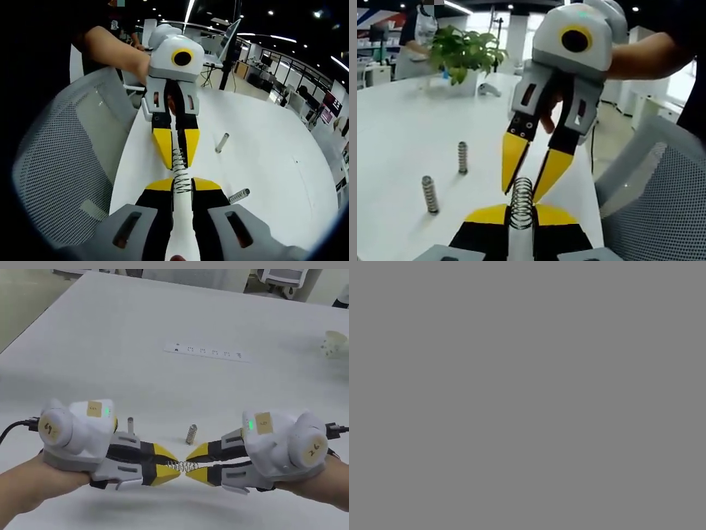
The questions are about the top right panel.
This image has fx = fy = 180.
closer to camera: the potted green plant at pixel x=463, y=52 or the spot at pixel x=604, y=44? spot at pixel x=604, y=44
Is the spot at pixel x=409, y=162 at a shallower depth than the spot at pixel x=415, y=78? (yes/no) yes
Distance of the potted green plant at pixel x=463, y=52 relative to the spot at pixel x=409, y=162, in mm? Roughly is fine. 564
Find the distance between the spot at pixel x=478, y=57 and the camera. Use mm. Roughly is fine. 707
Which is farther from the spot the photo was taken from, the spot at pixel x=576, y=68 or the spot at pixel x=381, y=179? spot at pixel x=381, y=179
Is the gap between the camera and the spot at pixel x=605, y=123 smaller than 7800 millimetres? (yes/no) yes
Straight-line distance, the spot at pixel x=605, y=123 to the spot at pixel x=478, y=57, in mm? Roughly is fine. 3313
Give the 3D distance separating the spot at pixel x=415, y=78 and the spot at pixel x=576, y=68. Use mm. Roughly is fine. 1376
